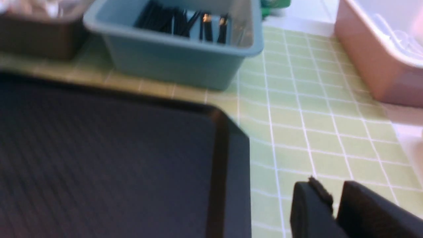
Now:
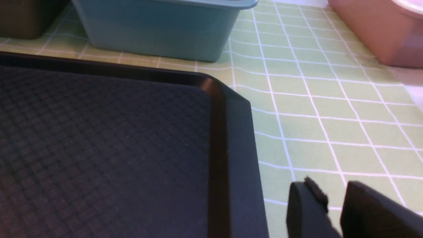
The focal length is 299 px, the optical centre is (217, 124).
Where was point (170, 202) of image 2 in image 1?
[175, 220]
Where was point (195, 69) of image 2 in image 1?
[205, 99]
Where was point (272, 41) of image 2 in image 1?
[277, 71]
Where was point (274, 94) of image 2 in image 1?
[273, 126]
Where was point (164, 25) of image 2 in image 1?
[181, 61]
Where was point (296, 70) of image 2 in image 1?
[295, 103]
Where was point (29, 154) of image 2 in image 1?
[64, 171]
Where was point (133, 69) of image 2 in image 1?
[151, 97]
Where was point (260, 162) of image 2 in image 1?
[253, 190]
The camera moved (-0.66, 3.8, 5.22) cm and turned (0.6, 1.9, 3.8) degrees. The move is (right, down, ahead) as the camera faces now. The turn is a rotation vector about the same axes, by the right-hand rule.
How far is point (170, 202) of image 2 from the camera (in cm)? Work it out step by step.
Match in image 1: (175, 220)
Lens distortion: small
Without the rotation = (175, 220) rotated by (-0.6, -1.9, -3.8) degrees = (171, 227)
Parallax in y = 227 − 202 = 25 px
Pixels from centre = 227 − 124 = 103 px
Depth = (focal length × move down − pixels from centre × move ahead) ÷ parallax = (299 × 3.8 − 103 × 5.22) ÷ 25 = (1136.2 − 537.66) ÷ 25 = 598.54 ÷ 25 = 23.9 cm
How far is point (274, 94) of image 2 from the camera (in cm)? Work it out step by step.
Match in image 1: (273, 126)
Lens distortion: small
Without the rotation = (273, 126) rotated by (-0.6, -1.9, -3.8) degrees = (263, 126)
Parallax in y = 126 − 94 = 32 px
Pixels from centre = 126 − 124 = 2 px
Depth = (focal length × move down − pixels from centre × move ahead) ÷ parallax = (299 × 3.8 − 2 × 5.22) ÷ 32 = (1136.2 − 10.44) ÷ 32 = 1125.76 ÷ 32 = 35.2 cm
